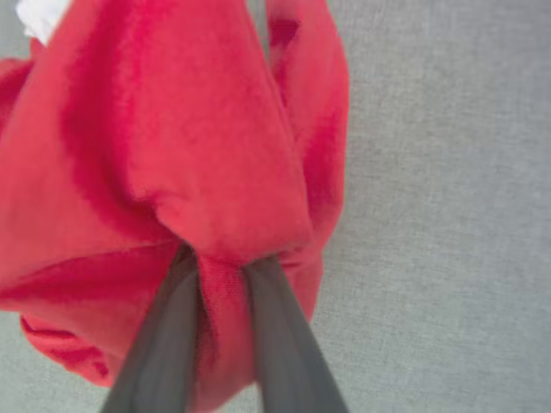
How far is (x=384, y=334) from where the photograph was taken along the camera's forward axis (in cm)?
16.0

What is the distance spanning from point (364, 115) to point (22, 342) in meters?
0.257

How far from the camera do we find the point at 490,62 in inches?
5.94

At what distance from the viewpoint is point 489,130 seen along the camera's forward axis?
153 mm

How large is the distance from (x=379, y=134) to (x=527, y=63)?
0.281ft

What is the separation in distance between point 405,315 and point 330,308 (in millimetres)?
40

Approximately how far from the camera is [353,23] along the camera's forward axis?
147 millimetres

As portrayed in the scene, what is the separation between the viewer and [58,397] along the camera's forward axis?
168 millimetres

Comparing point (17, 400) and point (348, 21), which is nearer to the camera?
point (348, 21)

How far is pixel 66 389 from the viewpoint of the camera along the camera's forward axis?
167mm

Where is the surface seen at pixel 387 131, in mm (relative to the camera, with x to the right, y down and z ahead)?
(57, -39, 151)

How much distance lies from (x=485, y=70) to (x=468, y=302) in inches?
4.75

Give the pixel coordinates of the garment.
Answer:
(194, 149)

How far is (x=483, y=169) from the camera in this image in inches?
6.05

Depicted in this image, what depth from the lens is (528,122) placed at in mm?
153

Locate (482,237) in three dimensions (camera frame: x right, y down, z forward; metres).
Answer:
(0.106, 0.016, 0.156)
